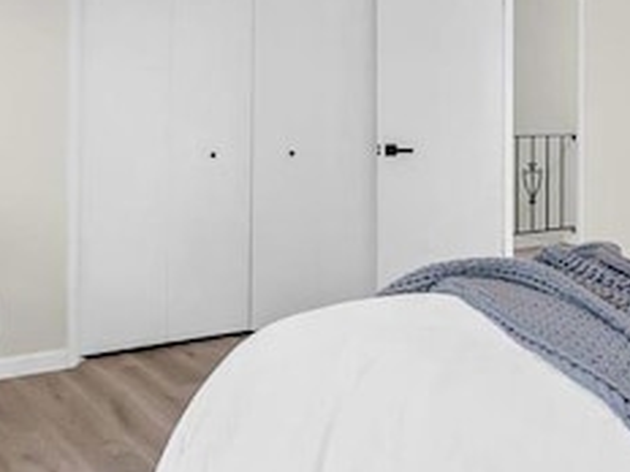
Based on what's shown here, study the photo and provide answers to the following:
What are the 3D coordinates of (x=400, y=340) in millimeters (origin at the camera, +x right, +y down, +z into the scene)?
(143, 174, 1475)

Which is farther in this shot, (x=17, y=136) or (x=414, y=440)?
(x=17, y=136)

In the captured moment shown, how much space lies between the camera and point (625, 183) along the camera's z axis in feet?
11.4

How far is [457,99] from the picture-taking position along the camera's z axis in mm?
4430

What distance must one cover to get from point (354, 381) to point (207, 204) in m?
2.53

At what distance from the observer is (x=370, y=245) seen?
4.45 meters

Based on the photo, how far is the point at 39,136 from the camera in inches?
130

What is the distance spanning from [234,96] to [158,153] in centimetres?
48

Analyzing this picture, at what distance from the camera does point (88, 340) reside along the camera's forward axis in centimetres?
361

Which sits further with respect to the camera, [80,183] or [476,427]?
[80,183]

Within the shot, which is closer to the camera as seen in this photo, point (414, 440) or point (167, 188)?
point (414, 440)

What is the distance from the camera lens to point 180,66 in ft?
12.0

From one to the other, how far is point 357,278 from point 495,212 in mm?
901

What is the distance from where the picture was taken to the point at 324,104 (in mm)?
4159

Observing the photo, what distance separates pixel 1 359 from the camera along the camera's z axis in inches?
132

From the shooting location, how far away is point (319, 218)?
4.25 metres

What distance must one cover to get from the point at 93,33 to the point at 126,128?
1.45ft

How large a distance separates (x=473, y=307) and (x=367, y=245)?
2.81 meters

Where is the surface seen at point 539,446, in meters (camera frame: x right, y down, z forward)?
(0.30, 0.27, 1.17)

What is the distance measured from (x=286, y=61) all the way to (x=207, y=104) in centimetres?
49

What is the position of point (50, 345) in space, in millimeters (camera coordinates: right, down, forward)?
(-1124, 450, 3460)

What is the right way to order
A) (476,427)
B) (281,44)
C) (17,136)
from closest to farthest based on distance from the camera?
(476,427) → (17,136) → (281,44)

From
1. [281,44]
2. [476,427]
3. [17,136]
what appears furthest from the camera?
[281,44]
